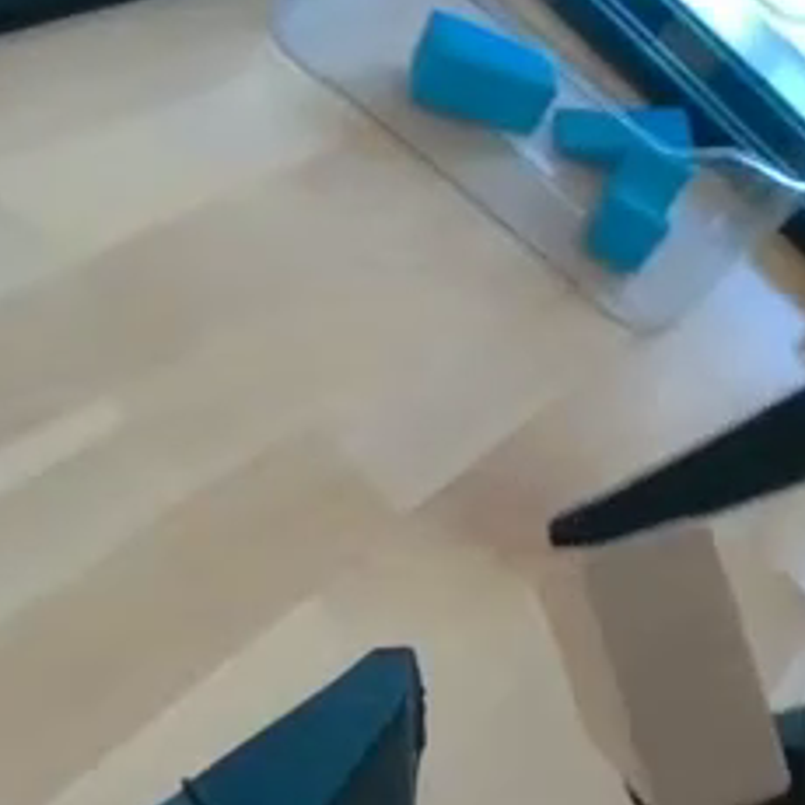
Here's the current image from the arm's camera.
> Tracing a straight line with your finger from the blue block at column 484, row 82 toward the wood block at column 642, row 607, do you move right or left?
right
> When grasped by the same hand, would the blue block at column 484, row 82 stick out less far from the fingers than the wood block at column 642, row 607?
no
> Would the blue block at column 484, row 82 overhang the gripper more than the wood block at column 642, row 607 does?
yes
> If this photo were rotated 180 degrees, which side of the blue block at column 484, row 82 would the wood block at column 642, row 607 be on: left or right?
left
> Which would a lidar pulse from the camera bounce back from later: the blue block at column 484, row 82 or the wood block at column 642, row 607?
the blue block
